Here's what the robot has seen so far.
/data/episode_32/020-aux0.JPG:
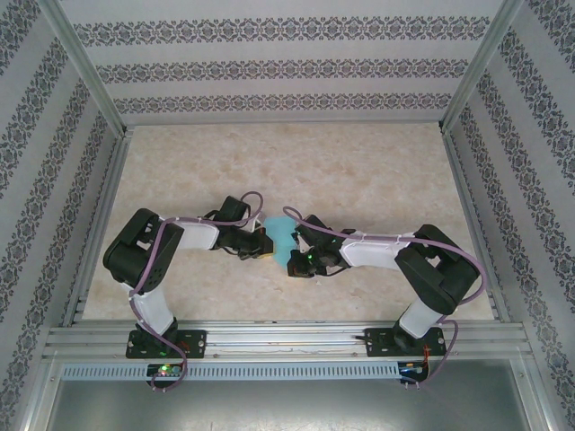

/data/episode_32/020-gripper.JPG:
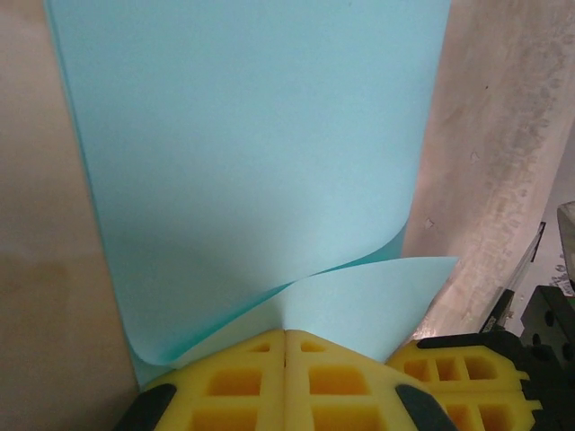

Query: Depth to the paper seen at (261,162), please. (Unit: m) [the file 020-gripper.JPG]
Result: Approximately 0.070 m.
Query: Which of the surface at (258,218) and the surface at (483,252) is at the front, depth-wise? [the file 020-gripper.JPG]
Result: The surface at (258,218) is closer.
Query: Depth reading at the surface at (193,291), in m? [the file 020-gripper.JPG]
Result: 0.067 m.
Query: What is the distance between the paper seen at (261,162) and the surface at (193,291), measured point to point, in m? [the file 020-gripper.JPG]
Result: Approximately 0.028 m.
